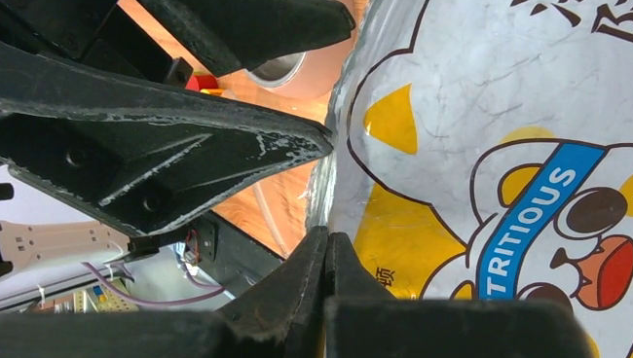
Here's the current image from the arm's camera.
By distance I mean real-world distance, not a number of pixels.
What distance is there between pixel [242, 178] and pixel [188, 12]? Roughly is fine. Reply in plain English.
It comes to 0.08 m.
What's the distance to pixel [367, 123] from the camera position? Roughly is fine. Reply in plain English.
Maybe 0.13 m.
Does the gap between the lens and pixel [10, 62] exceed 0.3 m? Reply YES or NO.
NO
Looking at this photo, is pixel [242, 178] or pixel [188, 12] farther from where the picture was taken? Reply in plain English.
Pixel [188, 12] is farther.
Tell me how far into the scene pixel [399, 113] sits, measured from the camera. Roughly is fine. Reply in plain English.
It's 0.13 m away.
Has pixel [187, 285] got more than 0.4 m of space between it and the camera? Reply YES or NO.
YES
